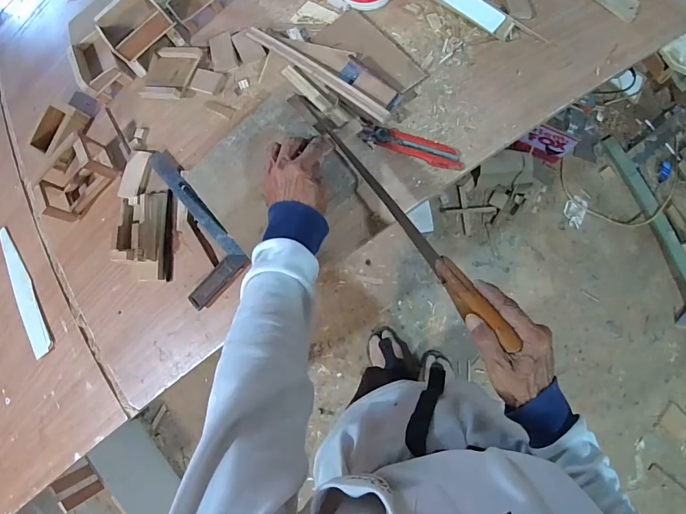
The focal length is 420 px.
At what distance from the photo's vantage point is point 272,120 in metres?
0.581

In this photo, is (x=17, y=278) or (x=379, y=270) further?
(x=379, y=270)

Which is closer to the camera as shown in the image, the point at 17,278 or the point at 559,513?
the point at 559,513

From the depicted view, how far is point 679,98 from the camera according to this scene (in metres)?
1.133

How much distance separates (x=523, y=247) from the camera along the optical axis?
4.195ft

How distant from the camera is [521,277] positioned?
1.276 meters

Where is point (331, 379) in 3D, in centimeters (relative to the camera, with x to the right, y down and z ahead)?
(-3.8, 39.6, 132.2)

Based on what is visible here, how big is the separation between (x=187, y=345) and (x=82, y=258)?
27.7 cm

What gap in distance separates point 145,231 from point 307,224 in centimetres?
26.6

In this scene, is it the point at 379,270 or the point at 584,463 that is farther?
the point at 379,270

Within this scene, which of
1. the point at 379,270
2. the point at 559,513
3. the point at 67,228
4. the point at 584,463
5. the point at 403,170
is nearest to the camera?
the point at 559,513

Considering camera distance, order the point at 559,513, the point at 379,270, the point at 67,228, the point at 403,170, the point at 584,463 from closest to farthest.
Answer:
1. the point at 559,513
2. the point at 584,463
3. the point at 403,170
4. the point at 67,228
5. the point at 379,270

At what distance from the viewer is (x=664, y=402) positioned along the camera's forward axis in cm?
118.1

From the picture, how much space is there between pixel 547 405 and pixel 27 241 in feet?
3.020

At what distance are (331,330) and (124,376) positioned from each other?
2.583 ft

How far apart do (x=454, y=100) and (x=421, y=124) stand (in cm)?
6.6

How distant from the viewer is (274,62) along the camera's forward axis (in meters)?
0.623

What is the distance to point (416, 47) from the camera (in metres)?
0.601

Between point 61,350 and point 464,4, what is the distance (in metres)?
0.916

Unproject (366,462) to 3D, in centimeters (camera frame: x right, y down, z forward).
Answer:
(2.5, 22.1, 41.6)

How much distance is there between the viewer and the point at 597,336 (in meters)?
1.238

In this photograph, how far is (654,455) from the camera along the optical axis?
1161mm

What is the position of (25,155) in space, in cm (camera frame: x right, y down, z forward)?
(-68.1, -24.7, 70.7)
